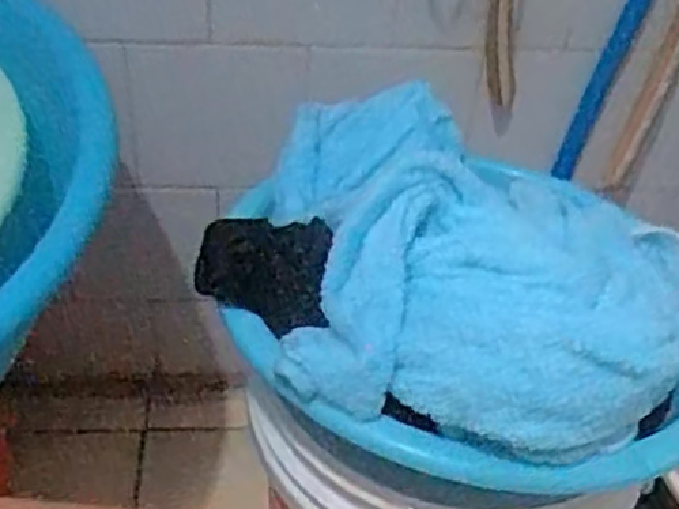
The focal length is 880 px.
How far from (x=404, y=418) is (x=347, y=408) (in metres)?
0.031

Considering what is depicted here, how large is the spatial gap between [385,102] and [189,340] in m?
0.402

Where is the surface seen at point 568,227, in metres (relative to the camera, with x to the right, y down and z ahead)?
(0.134, -0.015, 0.514)

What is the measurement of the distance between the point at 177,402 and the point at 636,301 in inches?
24.84

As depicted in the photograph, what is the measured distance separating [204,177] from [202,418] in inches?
11.22

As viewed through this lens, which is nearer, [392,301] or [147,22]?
[392,301]

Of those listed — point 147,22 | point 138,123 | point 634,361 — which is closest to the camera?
point 634,361

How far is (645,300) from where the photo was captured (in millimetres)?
464

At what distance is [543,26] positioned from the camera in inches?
29.22

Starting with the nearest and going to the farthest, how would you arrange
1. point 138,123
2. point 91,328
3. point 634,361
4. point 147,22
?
1. point 634,361
2. point 147,22
3. point 138,123
4. point 91,328

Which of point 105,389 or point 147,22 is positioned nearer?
point 147,22

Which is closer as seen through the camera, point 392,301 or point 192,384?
point 392,301

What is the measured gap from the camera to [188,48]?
73.4cm

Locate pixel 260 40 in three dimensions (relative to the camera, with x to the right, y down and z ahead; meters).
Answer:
(-0.066, -0.179, 0.734)

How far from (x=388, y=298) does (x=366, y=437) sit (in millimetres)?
76

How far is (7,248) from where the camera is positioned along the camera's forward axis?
46.7cm

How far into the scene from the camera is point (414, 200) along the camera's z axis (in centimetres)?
46.5

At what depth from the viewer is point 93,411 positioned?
3.195 feet

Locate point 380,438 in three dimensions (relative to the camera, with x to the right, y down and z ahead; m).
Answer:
(0.022, 0.097, 0.465)

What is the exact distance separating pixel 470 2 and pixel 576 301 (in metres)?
0.371

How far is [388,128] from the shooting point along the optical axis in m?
0.639

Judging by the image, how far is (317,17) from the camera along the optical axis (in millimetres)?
728

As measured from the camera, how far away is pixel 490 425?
1.407 feet
